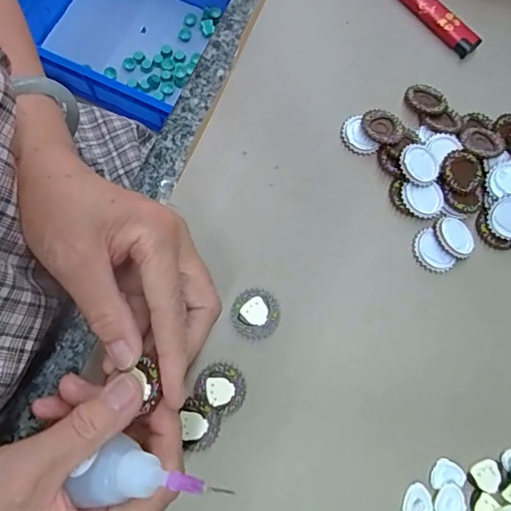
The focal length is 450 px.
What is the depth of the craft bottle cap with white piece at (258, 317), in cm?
27.7
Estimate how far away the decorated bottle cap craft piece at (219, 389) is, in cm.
26.3
